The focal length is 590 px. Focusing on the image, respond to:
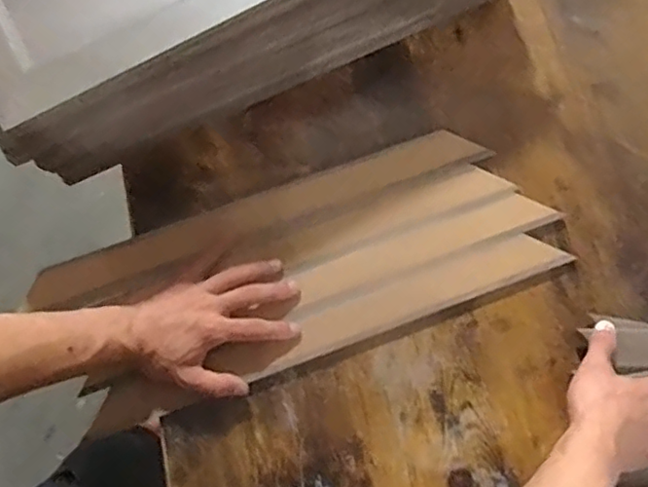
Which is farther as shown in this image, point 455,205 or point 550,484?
point 455,205

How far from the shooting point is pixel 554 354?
24.33 inches

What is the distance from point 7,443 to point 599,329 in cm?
123.4

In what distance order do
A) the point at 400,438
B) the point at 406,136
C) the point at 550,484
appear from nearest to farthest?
the point at 550,484 → the point at 400,438 → the point at 406,136

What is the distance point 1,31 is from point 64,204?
1.156m

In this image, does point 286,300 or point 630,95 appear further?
point 630,95

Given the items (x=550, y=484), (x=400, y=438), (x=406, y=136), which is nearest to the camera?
(x=550, y=484)

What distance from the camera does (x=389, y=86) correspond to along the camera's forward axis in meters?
0.669

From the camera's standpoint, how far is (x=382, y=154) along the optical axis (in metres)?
0.644

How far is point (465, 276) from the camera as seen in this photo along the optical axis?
62.5 cm

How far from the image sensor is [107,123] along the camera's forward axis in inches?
21.03

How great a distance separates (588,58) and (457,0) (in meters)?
0.169

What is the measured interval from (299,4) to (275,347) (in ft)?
1.062

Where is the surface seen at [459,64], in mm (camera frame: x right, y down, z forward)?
(155, -204, 677)

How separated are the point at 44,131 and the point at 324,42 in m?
0.281

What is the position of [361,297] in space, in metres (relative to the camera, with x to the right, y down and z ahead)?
(0.039, 0.057, 0.621)

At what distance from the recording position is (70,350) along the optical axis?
491mm

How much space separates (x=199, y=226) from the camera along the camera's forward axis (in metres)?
0.625

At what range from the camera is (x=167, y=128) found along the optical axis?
1.990ft

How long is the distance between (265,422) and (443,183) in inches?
12.28

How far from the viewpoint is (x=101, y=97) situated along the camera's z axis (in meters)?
0.497

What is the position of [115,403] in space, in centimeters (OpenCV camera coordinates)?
(-20.6, 15.8, 58.6)

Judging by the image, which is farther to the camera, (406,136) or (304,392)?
(406,136)
